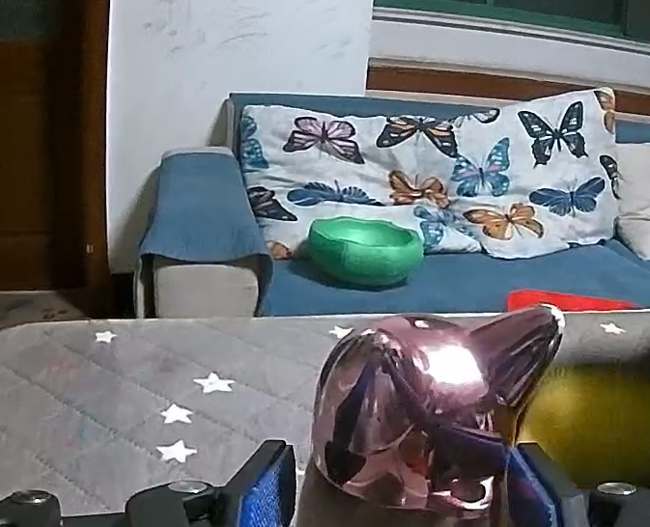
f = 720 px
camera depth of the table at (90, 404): 0.5 m
